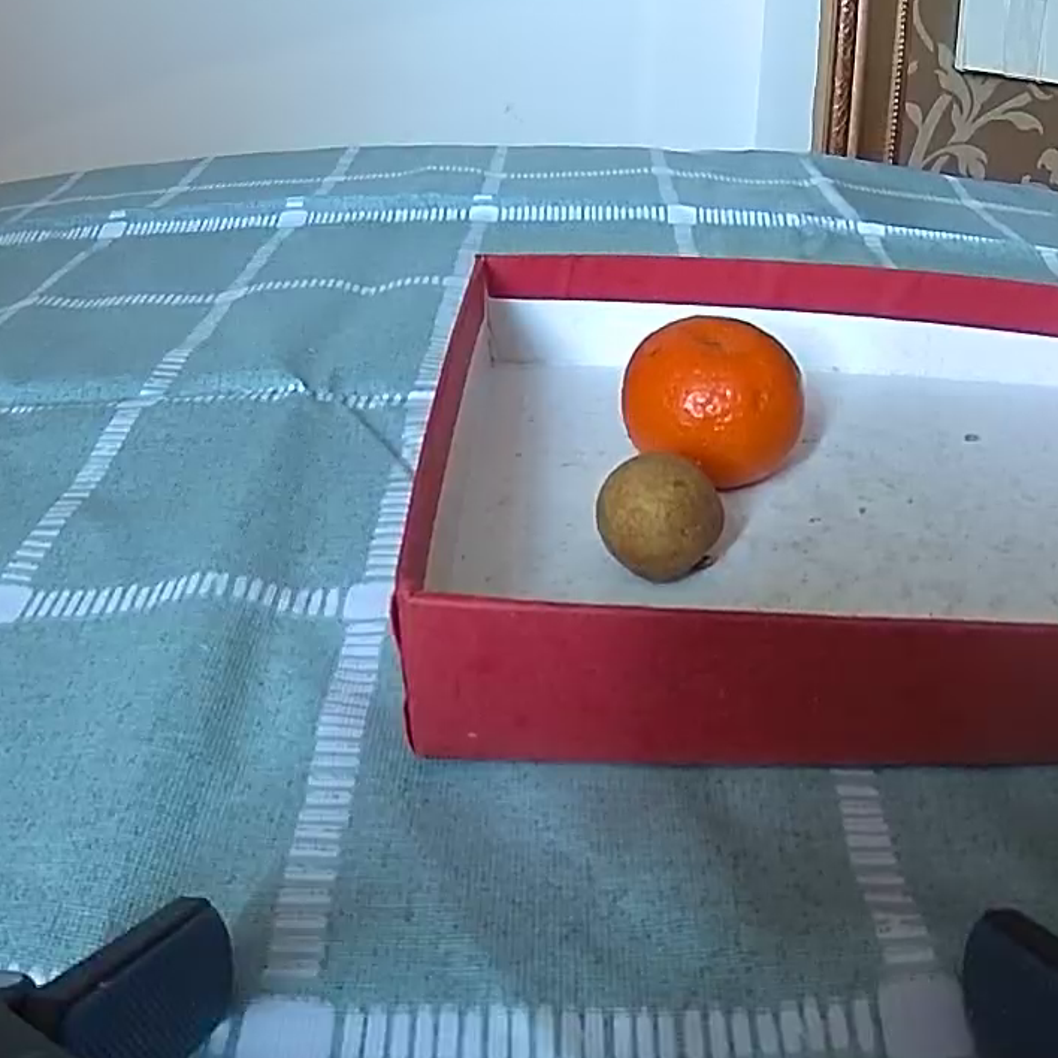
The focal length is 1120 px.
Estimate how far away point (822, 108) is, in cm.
80.6
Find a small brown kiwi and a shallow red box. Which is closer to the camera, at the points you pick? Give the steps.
Small brown kiwi: at (658, 508), depth ≈ 22.2 cm
Shallow red box: at (1006, 528), depth ≈ 26.2 cm
Comparison: 22.2 < 26.2
Answer: small brown kiwi
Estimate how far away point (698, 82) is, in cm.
85.4
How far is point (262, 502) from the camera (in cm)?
26.2
